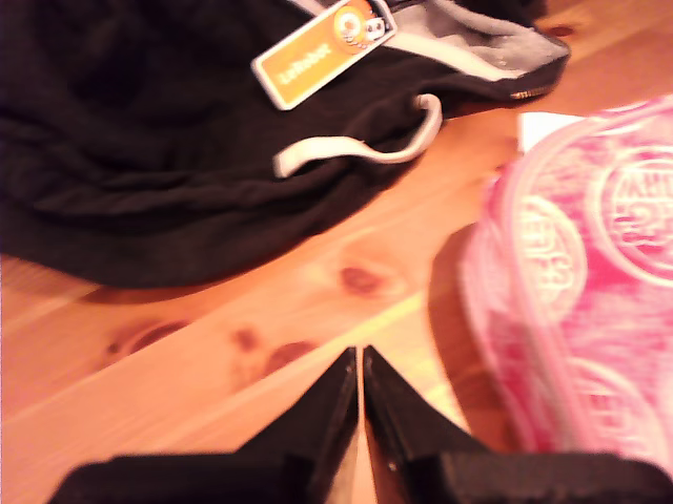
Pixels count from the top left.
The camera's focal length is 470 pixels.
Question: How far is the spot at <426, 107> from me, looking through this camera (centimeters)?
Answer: 28.5

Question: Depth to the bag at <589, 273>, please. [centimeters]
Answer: 15.0

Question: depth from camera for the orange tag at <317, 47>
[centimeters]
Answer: 30.9

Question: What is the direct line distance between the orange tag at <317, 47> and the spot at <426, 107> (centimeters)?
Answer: 8.5

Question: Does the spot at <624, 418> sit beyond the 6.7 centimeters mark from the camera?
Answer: Yes

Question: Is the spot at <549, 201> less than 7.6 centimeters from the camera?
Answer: No

